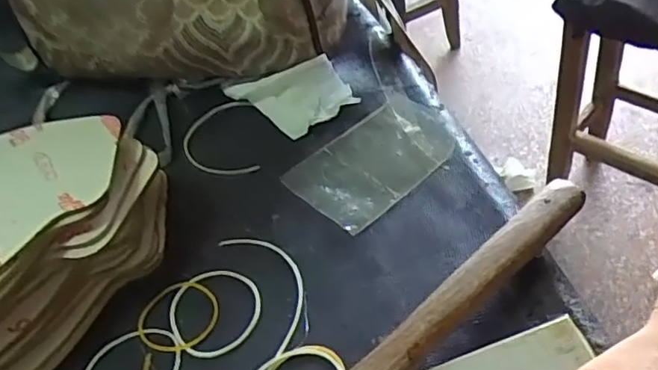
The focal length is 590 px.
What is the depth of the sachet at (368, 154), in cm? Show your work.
Endpoints: (316, 209), (439, 114)
Physical size ≈ 10.4 cm
Size in the image = √((439 - 316)² + (209 - 114)²) = 155 px
Distance = focal length · physical size / size in the image = 590 · 10.4 / 155 = 39.6 cm
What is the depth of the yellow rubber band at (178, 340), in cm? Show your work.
Endpoints: (138, 318), (218, 318)
Physical size ≈ 4.5 cm
Size in the image = 218 - 138 = 80 px
Distance = focal length · physical size / size in the image = 590 · 4.5 / 80 = 33.2 cm
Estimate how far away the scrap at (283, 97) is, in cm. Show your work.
Endpoints: (226, 95), (330, 61)
Physical size ≈ 8.0 cm
Size in the image = √((330 - 226)² + (95 - 61)²) = 109 px
Distance = focal length · physical size / size in the image = 590 · 8.0 / 109 = 43.3 cm
